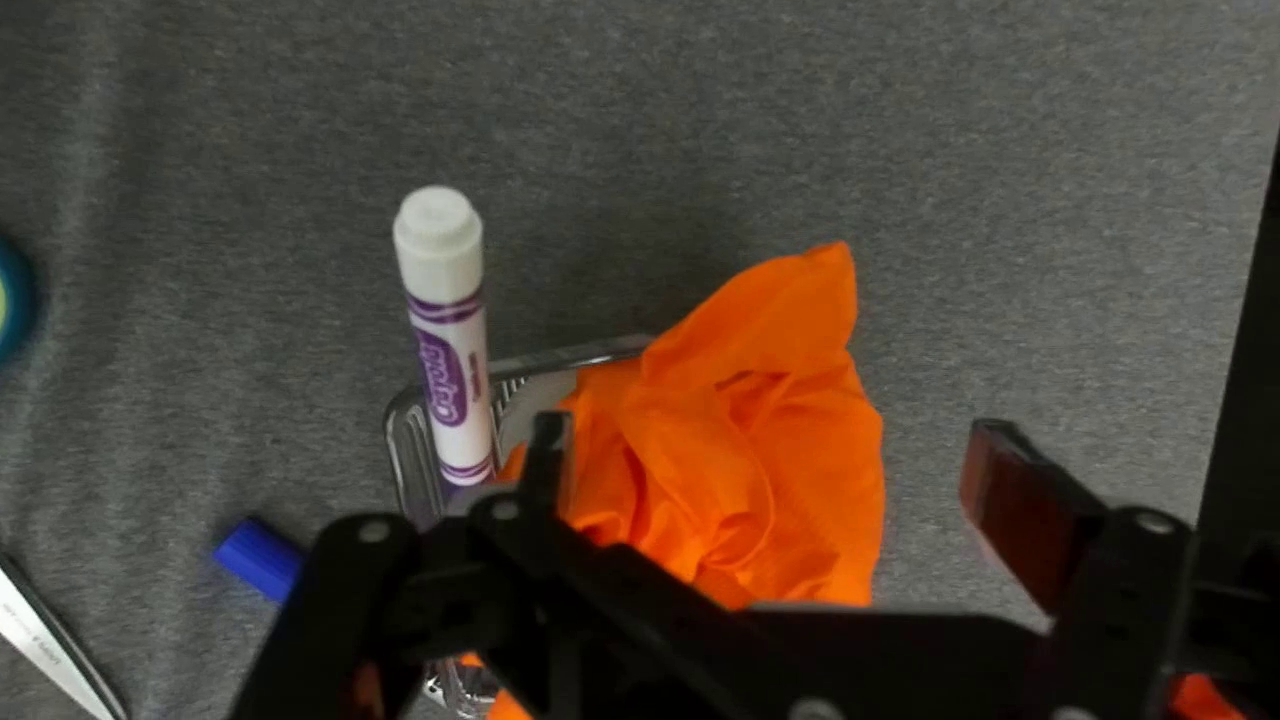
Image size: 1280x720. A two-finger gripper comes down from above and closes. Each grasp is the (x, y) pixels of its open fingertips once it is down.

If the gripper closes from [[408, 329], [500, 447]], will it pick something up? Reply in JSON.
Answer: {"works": false, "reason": "finger_hits_object"}

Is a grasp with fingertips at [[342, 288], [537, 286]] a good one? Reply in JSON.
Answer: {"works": true}

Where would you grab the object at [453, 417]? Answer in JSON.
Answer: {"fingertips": [[375, 395], [532, 385]]}

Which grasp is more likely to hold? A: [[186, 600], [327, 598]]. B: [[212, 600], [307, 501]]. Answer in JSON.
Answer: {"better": "B", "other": "slips"}

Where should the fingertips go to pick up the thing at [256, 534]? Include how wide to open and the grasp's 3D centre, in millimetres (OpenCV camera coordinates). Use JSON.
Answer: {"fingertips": [[222, 590], [296, 510]], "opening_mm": 38, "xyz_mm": [-133, 66, 258]}

